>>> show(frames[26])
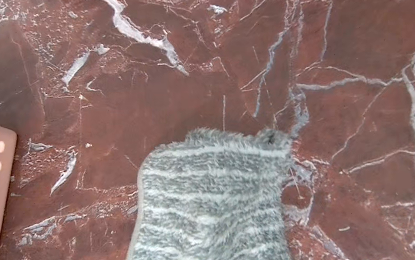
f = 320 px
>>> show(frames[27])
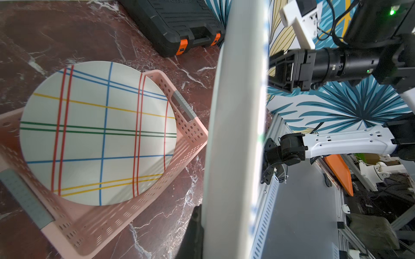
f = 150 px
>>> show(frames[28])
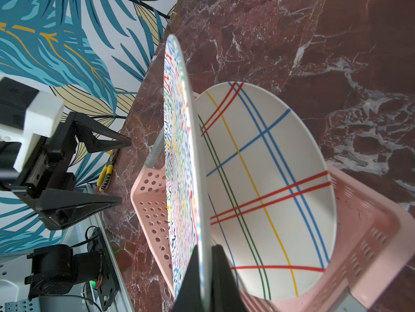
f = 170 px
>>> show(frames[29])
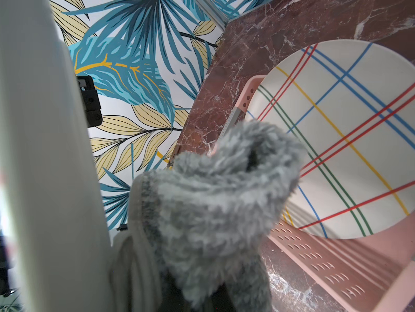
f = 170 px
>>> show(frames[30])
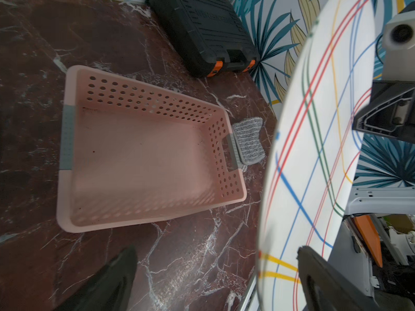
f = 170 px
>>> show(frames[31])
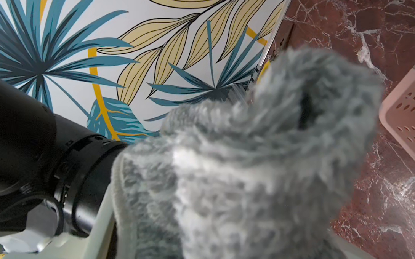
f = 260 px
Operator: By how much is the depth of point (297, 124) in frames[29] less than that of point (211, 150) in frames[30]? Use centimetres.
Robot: 15.9 cm.
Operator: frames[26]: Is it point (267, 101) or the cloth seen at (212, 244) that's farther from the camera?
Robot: Point (267, 101).
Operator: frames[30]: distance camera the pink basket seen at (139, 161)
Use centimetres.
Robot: 33.9 cm.
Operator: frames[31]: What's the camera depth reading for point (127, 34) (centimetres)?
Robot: 55.7 cm.
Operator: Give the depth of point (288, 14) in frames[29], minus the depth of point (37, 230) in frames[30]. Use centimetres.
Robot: 22.0 cm.
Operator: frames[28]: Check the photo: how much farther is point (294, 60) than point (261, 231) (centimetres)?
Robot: 6.4 cm.
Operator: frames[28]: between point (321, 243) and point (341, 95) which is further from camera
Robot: Point (341, 95).
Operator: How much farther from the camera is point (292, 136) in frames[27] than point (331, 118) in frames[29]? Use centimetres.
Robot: 24.5 cm.
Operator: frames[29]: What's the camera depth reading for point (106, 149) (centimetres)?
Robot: 63.7 cm.
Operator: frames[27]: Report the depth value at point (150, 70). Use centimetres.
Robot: 44.8 cm.
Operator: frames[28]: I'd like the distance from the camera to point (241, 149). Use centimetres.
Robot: 21.3 cm.
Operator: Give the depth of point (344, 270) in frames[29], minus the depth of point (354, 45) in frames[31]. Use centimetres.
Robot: -16.2 cm.
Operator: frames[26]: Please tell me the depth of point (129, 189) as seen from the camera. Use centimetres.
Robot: 25.4 cm.
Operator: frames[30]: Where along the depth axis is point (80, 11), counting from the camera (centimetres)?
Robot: 38.2 cm.
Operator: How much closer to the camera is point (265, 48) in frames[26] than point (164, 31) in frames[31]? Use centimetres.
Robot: 31.7 cm.
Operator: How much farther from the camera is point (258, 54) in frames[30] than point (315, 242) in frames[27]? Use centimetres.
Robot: 15.2 cm.
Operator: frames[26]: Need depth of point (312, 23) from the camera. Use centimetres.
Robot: 26.2 cm.
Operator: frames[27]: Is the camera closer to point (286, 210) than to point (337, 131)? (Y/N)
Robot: Y.
